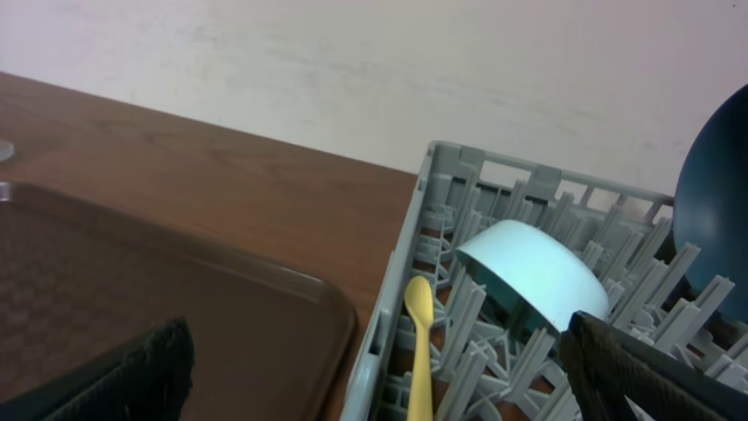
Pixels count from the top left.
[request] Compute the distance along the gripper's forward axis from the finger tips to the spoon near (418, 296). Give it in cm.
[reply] 19.4 centimetres
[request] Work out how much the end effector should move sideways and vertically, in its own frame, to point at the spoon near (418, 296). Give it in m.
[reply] 0.040 metres right and 0.133 metres down
